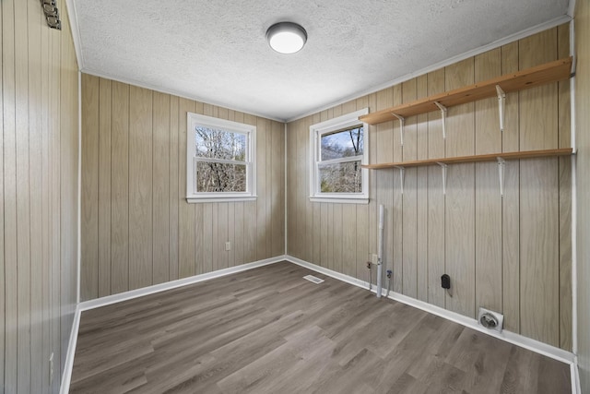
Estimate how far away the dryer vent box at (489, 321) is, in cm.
202.5
